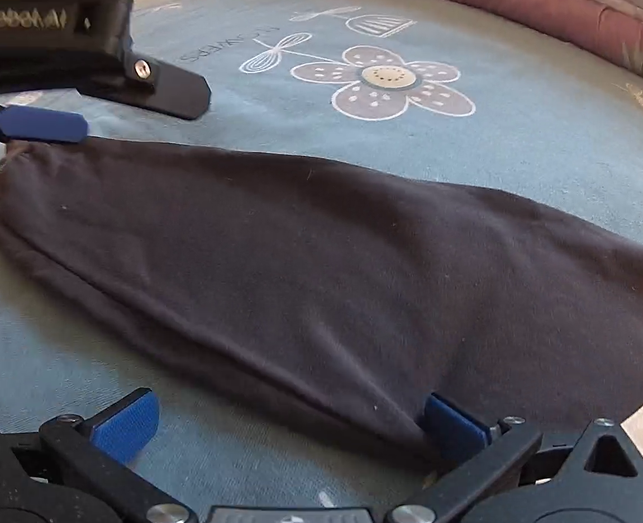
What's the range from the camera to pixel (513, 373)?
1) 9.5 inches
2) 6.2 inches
2
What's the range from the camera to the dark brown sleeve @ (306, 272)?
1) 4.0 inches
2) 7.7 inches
2
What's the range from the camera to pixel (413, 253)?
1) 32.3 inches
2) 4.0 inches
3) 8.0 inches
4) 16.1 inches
3
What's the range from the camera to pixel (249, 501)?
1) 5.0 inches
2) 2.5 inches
1
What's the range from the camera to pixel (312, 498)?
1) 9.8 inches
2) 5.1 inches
2
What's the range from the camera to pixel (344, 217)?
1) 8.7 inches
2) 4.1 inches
1
